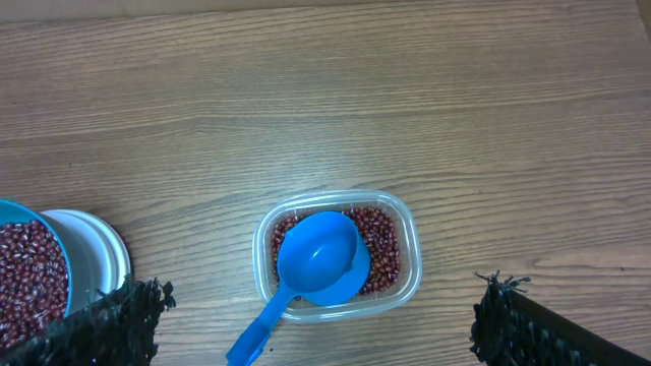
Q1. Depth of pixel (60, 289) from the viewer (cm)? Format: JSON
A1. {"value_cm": 31.4}

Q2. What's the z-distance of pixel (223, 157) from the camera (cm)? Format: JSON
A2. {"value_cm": 40.5}

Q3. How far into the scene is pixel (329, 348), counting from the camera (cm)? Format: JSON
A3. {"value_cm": 36.5}

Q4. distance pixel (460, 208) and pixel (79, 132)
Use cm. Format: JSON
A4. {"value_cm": 47.8}

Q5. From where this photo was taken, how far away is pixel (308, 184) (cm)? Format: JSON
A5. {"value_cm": 40.3}

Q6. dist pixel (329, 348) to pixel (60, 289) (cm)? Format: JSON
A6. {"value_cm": 27.6}

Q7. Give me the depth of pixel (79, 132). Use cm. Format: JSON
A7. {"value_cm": 40.1}

